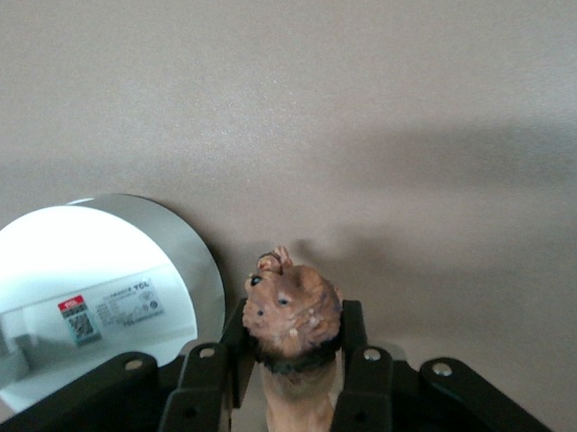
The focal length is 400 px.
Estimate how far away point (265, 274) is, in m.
0.137
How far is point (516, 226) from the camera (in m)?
0.197
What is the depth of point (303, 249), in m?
0.208
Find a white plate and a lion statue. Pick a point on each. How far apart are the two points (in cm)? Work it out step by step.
White plate: pixel (94, 288), depth ≈ 19.4 cm
Lion statue: pixel (293, 310), depth ≈ 13.0 cm
Difference in the image plane ≈ 10.2 cm
Depth difference = 19.4 - 13.0 = 6.4 cm
Distance = √(difference in the image plane² + depth difference²) = √(10.2² + 6.4²) = 12.0 cm
